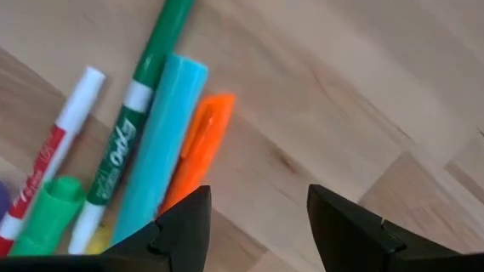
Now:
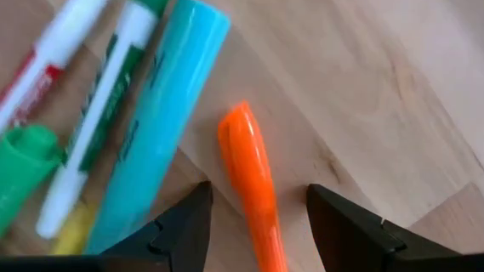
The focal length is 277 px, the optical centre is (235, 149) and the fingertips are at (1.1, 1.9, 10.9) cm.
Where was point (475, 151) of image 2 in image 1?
[400, 126]
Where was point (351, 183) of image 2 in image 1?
[305, 172]
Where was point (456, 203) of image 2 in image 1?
[396, 171]
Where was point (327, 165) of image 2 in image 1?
[279, 160]
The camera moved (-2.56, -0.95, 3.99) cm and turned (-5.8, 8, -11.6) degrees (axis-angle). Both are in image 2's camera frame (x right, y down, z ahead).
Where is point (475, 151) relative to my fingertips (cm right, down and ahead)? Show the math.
Match in image 1: (400, 126)
Lens distortion: small
Corrected for the turn = (400, 126) rotated by (5.8, -8, 11.6) degrees = (356, 128)
Parallax in x = 356 - 475 = -119 px
Pixels from centre = 356 - 235 = 121 px
Depth = (focal length * move right - pixels from centre * move ahead) / parallax = (277 * (-2.56) - 121 * 3.99) / (-119) = (-709.12 - 482.79) / (-119) = -1191.91 / (-119) = 10.0 cm
Right of the camera = (x - centre x) * depth / focal length = (475 - 235) * 10.0 / 277 = 8.7 cm
Down from the camera = (y - centre y) * depth / focal length = (151 - 149) * 10.0 / 277 = 0.1 cm
Offset = (right, down, depth) - fingertips = (8.7, 0.1, 10.0) - (1.1, 1.9, 10.9) = (7.6, -1.8, -0.9) cm
Between the fingers? no
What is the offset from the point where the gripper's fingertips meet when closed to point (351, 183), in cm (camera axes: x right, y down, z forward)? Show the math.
Match in image 1: (305, 172)
Lens distortion: small
Corrected for the turn = (305, 172) rotated by (5.8, -8, 11.6) degrees = (262, 153)
Parallax in x = 262 - 351 = -89 px
Pixels from centre = 262 - 235 = 27 px
Depth = (focal length * move right - pixels from centre * move ahead) / parallax = (277 * (-2.56) - 27 * 3.99) / (-89) = (-709.12 - 107.73) / (-89) = -816.85 / (-89) = 9.2 cm
Right of the camera = (x - centre x) * depth / focal length = (351 - 235) * 9.2 / 277 = 3.9 cm
Down from the camera = (y - centre y) * depth / focal length = (183 - 149) * 9.2 / 277 = 1.1 cm
Offset = (right, down, depth) - fingertips = (3.9, 1.1, 9.2) - (1.1, 1.9, 10.9) = (2.8, -0.8, -1.7) cm
Between the fingers? maybe
